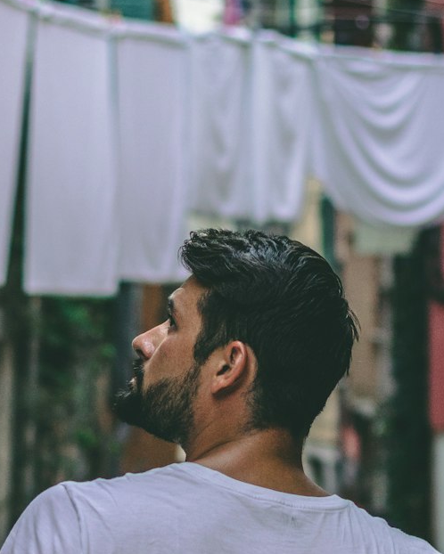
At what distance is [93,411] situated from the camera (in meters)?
16.6

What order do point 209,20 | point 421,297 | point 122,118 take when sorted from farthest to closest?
point 209,20 → point 421,297 → point 122,118

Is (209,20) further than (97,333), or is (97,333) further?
(209,20)

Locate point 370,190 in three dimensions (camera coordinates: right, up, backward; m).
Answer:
(1.00, 0.58, -11.49)

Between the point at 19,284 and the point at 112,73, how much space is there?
3.50 meters

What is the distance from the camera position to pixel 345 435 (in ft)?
71.1

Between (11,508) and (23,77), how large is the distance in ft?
16.4

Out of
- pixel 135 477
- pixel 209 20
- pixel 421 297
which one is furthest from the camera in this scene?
pixel 209 20

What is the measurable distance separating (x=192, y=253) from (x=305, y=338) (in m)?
0.19

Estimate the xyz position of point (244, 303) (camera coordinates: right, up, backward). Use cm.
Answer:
(3, -3, -218)

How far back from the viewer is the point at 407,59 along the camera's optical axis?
11.4 m

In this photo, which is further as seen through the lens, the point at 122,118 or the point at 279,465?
the point at 122,118

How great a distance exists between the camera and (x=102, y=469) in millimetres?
18686

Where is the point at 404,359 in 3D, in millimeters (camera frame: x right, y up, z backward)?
(1472, -666, -13838)

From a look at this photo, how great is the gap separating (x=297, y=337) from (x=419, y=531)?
12003 millimetres

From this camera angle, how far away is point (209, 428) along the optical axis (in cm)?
219

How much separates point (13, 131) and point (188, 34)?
1.63 m

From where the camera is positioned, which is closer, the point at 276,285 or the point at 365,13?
the point at 276,285

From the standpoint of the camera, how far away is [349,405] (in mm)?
21231

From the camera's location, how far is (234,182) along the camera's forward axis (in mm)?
11166

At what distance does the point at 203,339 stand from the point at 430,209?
9426 millimetres

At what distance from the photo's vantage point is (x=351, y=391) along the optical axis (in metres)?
21.4

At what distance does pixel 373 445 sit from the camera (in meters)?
18.9
